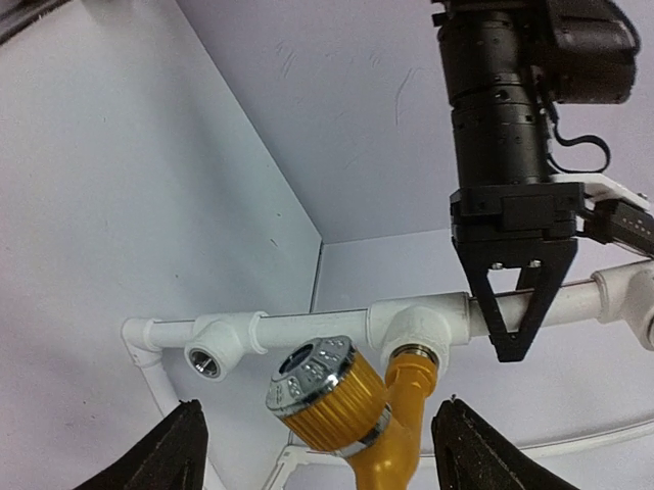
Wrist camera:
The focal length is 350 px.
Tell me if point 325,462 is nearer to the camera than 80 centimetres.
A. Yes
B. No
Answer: A
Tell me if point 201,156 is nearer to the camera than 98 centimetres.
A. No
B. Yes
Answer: B
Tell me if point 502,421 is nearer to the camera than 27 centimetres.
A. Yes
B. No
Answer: B
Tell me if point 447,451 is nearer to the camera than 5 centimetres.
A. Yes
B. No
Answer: B
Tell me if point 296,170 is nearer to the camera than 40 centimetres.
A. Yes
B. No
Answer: B
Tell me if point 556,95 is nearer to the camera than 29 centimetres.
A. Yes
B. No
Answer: A
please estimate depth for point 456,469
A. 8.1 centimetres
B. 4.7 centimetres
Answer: A
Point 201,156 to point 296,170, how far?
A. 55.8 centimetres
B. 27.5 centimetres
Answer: B
